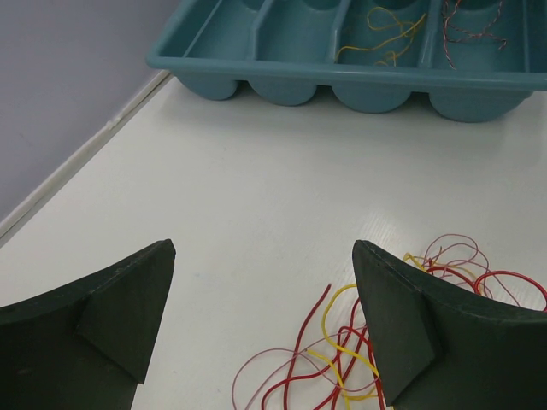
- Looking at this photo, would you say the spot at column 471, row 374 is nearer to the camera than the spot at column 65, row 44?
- yep
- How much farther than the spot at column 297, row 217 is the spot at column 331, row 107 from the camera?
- about 8.1cm
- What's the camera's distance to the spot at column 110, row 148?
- about 52.7cm
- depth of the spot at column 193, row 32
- about 53.6cm
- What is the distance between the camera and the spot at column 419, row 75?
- about 36.1cm
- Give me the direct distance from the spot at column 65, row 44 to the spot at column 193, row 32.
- about 18.6cm
